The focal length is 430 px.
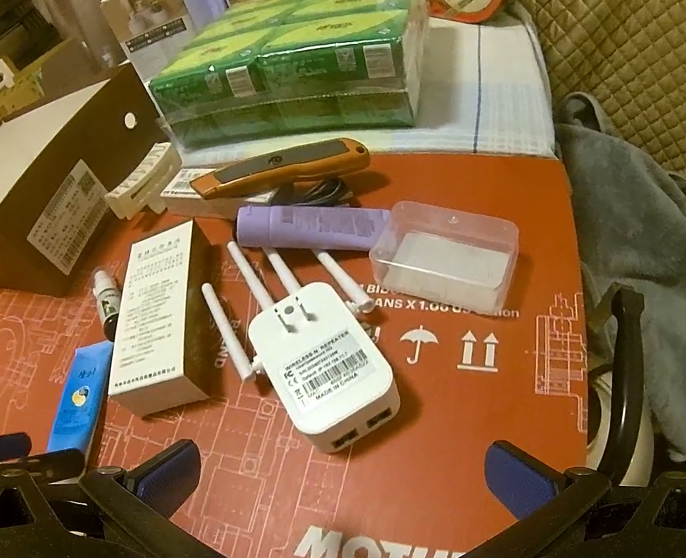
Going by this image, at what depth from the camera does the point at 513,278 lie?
10.77 inches

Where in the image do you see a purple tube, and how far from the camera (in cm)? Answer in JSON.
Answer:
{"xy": [309, 227], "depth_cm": 30.1}

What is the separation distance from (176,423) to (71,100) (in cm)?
48.0

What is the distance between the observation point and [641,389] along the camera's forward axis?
232 mm

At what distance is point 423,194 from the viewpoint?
341 millimetres

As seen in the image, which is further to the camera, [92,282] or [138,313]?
[92,282]

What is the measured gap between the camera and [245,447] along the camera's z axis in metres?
0.24

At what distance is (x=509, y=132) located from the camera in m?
0.37

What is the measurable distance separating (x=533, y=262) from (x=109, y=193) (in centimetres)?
37.7

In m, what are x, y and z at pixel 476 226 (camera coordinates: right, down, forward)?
(0.085, -0.035, 0.272)

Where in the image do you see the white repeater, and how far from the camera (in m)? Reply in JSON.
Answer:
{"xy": [326, 368], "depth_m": 0.225}

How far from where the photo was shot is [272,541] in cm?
20.3

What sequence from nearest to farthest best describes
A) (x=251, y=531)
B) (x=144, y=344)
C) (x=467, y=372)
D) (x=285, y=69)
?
1. (x=251, y=531)
2. (x=467, y=372)
3. (x=144, y=344)
4. (x=285, y=69)

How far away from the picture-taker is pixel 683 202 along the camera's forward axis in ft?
1.77

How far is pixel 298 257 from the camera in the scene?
32.8 cm

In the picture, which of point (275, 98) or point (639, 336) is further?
point (275, 98)

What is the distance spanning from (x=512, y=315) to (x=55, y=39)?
2362 mm

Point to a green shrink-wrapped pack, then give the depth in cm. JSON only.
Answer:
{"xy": [297, 68], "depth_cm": 36.3}

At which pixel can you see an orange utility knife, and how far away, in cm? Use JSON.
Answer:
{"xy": [279, 165], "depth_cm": 33.5}

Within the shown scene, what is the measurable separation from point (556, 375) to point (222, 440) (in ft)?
0.66

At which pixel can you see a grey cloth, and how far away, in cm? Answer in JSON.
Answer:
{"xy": [643, 227], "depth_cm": 51.8}

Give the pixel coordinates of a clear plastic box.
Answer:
(447,253)

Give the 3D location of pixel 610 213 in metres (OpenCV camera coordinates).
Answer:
(0.379, -0.106, 0.541)
